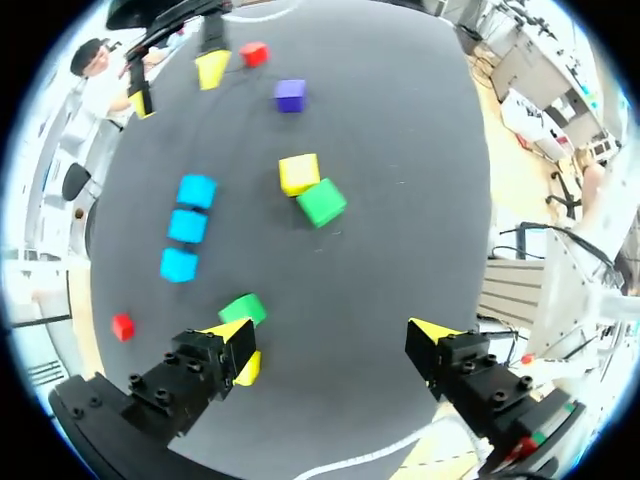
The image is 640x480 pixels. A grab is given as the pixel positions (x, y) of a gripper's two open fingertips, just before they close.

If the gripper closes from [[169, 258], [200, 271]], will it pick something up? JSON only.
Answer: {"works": true}

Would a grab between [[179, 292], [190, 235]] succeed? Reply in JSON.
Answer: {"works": false, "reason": "blocked"}

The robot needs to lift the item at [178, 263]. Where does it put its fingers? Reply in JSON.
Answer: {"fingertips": [[173, 241], [189, 292]]}

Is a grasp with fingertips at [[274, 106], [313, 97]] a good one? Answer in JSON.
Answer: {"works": true}

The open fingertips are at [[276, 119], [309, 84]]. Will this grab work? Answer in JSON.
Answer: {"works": true}

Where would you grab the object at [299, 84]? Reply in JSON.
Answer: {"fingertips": [[273, 101], [315, 99]]}

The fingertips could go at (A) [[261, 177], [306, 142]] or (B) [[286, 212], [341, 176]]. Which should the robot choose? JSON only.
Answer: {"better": "B", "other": "slips"}

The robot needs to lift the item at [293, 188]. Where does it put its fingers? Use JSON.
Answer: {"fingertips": [[283, 208], [336, 178]]}

